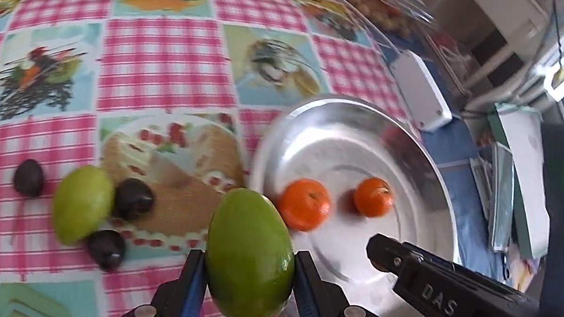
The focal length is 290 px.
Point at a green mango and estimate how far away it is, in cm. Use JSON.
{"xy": [248, 254], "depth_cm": 10.3}
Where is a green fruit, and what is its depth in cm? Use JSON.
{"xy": [81, 203], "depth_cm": 15.2}
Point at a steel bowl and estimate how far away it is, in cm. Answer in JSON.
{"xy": [421, 151], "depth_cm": 27.1}
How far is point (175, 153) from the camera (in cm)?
21.7
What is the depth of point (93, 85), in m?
0.21
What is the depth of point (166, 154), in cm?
21.4
